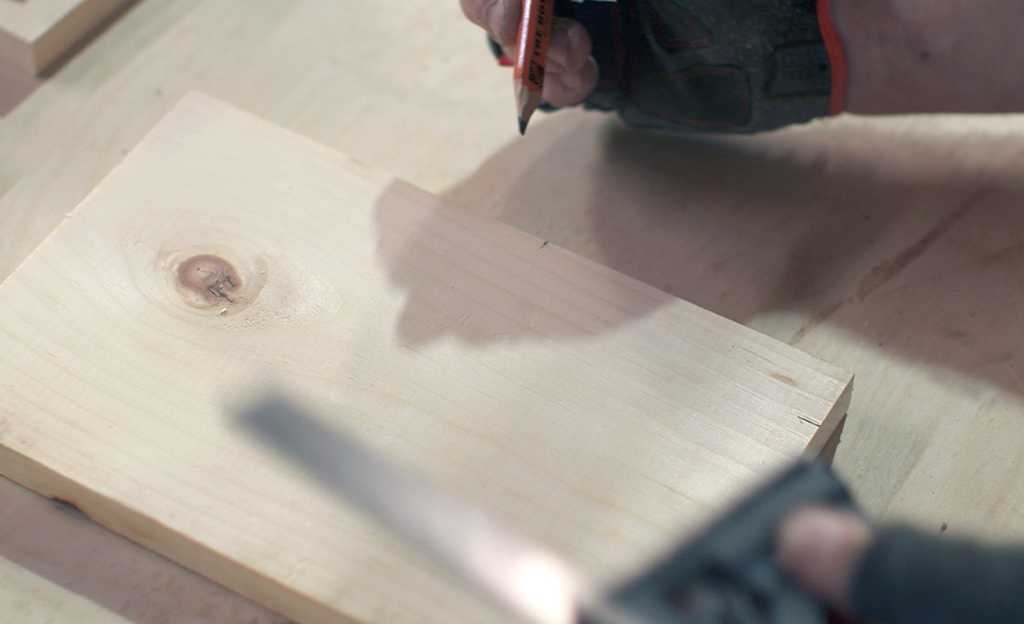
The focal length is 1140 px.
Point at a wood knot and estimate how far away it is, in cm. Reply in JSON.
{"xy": [209, 282], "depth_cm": 38.4}
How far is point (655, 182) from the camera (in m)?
0.478
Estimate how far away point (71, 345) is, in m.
0.366
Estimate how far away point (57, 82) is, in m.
0.512
